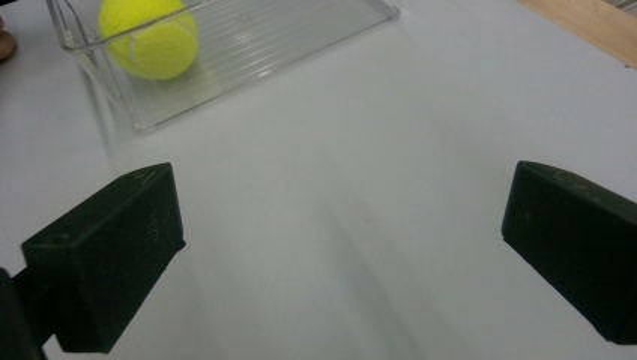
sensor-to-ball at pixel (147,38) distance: 22.0 cm
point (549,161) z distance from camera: 21.9 cm
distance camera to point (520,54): 27.2 cm
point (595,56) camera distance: 26.6 cm
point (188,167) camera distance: 23.1 cm
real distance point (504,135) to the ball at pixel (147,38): 25.6 cm
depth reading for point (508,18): 29.7 cm
